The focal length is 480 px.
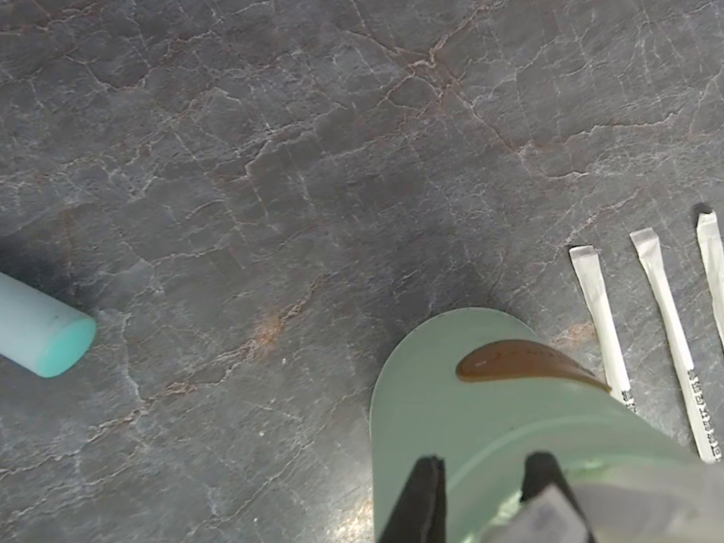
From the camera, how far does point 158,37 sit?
24.7 centimetres

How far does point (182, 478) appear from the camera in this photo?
0.272 meters

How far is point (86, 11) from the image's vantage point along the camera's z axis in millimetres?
246

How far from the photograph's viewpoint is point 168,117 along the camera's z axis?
9.90 inches

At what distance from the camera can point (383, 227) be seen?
0.256 meters

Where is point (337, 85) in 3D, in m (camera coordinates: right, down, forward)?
(-0.011, -0.089, 0.248)

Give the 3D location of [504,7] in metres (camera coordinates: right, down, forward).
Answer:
(0.076, -0.134, 0.241)

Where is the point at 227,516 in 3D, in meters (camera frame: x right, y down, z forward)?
(-0.060, 0.109, 0.274)

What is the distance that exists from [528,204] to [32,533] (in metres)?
0.274

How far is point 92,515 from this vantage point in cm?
27.4

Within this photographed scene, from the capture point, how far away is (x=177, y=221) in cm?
25.7

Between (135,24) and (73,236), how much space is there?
96 millimetres

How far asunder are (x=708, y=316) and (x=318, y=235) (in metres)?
0.233

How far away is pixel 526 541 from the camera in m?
0.068

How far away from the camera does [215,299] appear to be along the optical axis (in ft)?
0.858

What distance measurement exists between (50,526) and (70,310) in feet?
0.333

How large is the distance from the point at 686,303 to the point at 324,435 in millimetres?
216

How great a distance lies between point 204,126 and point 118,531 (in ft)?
0.596
